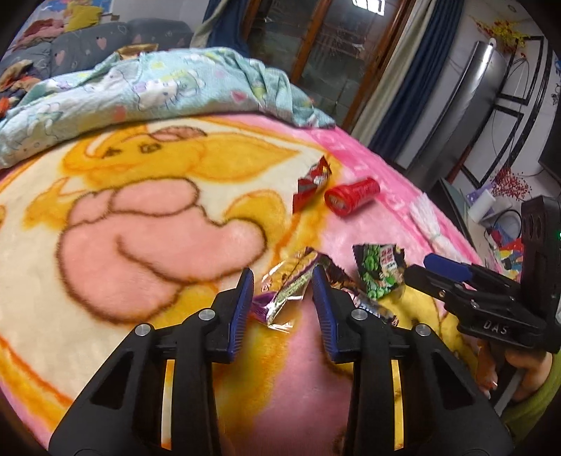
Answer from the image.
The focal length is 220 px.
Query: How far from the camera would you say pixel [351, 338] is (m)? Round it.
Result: 0.07m
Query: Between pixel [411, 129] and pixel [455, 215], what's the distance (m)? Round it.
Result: 1.24m
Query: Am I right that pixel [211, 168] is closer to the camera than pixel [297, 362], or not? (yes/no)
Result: no
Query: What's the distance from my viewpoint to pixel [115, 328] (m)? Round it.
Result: 0.09m
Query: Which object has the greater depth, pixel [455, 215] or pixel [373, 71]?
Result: pixel [373, 71]
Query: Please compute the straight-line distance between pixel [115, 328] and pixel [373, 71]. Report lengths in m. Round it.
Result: 2.51m
